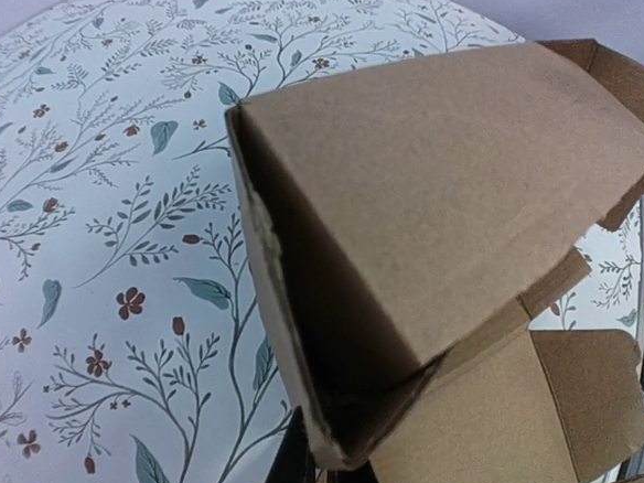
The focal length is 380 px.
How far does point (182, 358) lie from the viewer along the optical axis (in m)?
0.164

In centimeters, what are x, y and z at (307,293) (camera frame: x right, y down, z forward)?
(-0.3, 0.9, 6.6)

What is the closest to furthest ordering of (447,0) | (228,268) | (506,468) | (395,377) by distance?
1. (395,377)
2. (506,468)
3. (228,268)
4. (447,0)

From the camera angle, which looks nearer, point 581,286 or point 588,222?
point 588,222

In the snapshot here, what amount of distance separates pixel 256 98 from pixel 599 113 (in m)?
0.091

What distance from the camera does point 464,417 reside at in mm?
141

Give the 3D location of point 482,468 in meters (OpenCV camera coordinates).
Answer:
(0.068, 0.098, 0.132)

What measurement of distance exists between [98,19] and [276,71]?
0.242 meters

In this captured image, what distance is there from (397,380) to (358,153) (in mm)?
37

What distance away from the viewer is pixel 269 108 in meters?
0.067

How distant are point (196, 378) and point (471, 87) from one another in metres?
0.159

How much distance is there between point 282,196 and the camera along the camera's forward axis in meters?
0.063

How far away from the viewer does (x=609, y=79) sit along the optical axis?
0.122m

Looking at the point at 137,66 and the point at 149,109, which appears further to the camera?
the point at 137,66

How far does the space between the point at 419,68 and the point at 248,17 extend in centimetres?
33.3

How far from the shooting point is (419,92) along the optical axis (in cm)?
7.5

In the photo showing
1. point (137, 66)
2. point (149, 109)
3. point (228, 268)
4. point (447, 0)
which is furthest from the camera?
point (447, 0)

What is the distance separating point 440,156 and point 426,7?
46.5cm

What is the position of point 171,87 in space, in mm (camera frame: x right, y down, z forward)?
(-118, -120, 262)

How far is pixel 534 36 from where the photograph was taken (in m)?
0.431

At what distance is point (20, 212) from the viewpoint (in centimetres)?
18.9

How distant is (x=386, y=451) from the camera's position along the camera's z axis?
0.136 metres

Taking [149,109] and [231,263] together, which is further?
[149,109]
